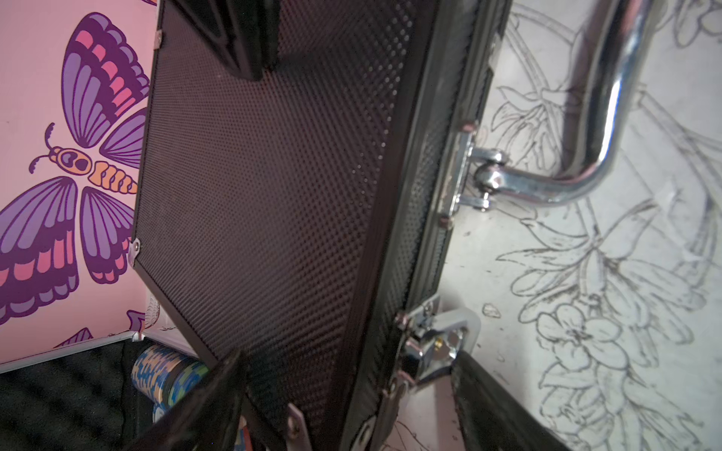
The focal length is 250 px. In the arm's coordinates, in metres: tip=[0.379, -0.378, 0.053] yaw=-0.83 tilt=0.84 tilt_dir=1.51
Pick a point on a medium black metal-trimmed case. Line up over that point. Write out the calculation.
Medium black metal-trimmed case: pixel (289, 233)
Spot straight below the gripper: (350, 364)
Error right in the image ≈ -0.007 m
Error up in the image ≈ 0.044 m
Image right, in the arm's axes = (cos(yaw), sin(yaw)) = (cos(-0.83), sin(-0.83)) = (0.675, -0.738)
Image up, in the arm's axes = (-sin(yaw), cos(yaw)) = (0.738, 0.675)
Move = error right · image right + error up · image up = -0.007 · (0.675, -0.738) + 0.044 · (0.738, 0.675) = (0.028, 0.035) m
Target = tip + move = (0.379, -0.378) + (0.028, 0.035) = (0.407, -0.343) m
Distance to move = √(0.028² + 0.035²) = 0.045 m
Lined up before moving (within 0.02 m)? 0.045 ≥ 0.02, so no
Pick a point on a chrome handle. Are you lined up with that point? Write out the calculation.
Chrome handle: pixel (633, 16)
Spot straight below the gripper: (350, 364)
Error right in the image ≈ 0.086 m
Error up in the image ≈ 0.108 m
Image right, in the arm's axes = (cos(yaw), sin(yaw)) = (cos(-0.83), sin(-0.83)) = (0.675, -0.738)
Image up, in the arm's axes = (-sin(yaw), cos(yaw)) = (0.738, 0.675)
Move = error right · image right + error up · image up = 0.086 · (0.675, -0.738) + 0.108 · (0.738, 0.675) = (0.138, 0.009) m
Target = tip + move = (0.379, -0.378) + (0.138, 0.009) = (0.517, -0.369) m
Distance to move = √(0.138² + 0.009²) = 0.138 m
Lined up (within 0.02 m)? 0.138 ≥ 0.02, so no
